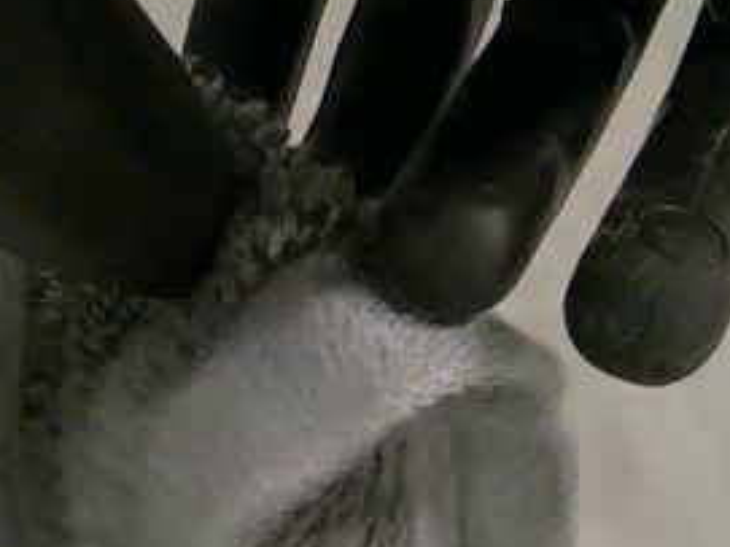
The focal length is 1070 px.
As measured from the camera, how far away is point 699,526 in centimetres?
56.5

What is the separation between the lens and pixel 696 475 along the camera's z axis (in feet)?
1.85

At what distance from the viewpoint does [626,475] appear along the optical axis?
577 mm

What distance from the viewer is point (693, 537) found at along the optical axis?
0.57 meters
